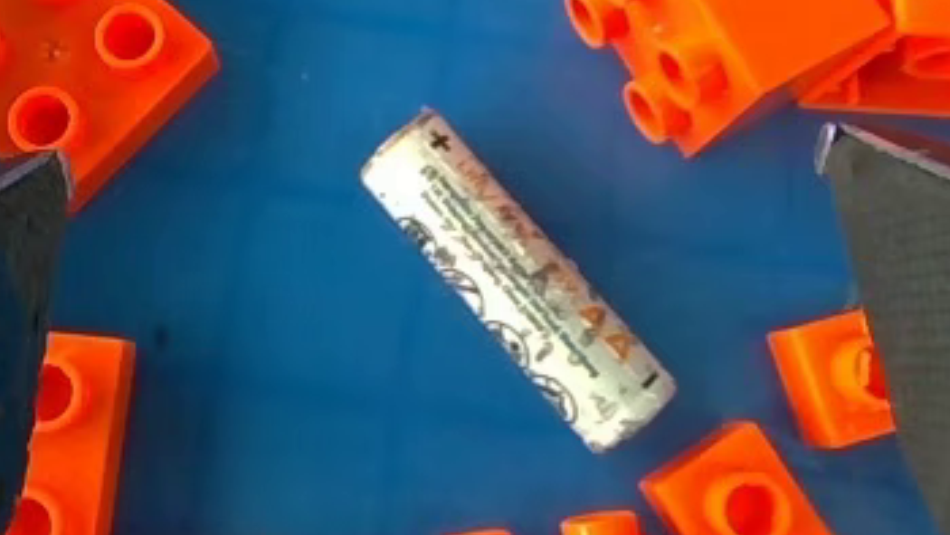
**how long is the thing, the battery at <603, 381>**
Somewhere around 4.6 centimetres.

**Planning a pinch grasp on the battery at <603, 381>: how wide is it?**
1.3 centimetres

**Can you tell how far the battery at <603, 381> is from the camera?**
I'd estimate 13.0 centimetres.

